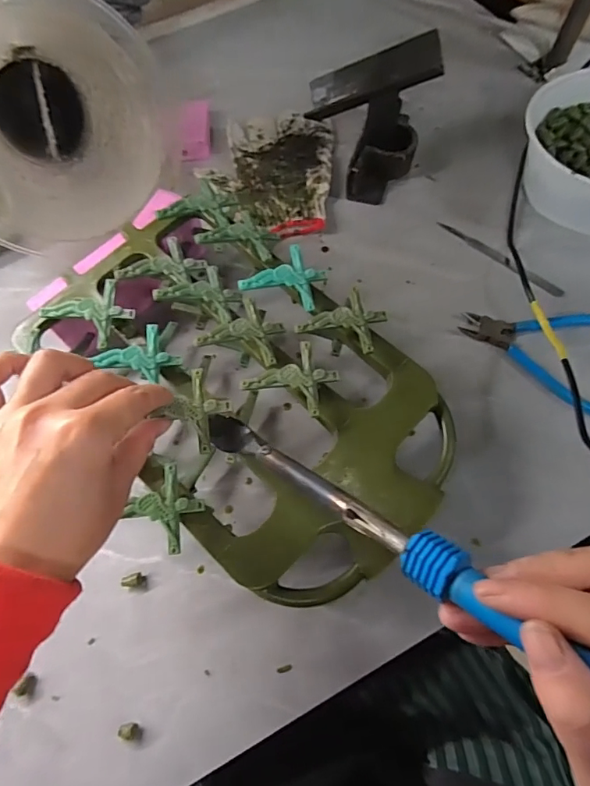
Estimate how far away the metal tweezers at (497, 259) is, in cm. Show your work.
Edge pixels: (438, 222), (562, 296)
Actual size across the view: about 14.5 cm
Size in the image = sqrt((562 - 438)^2 + (296 - 222)^2) = 144 px
Focal length: about 470 px
Distance from the camera = focal length * actual size / size in the image = 470 * 14.5 / 144 = 47.3 cm
